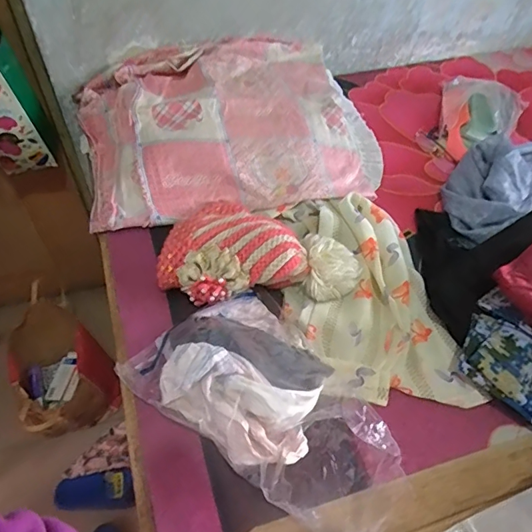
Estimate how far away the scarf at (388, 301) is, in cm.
73.8
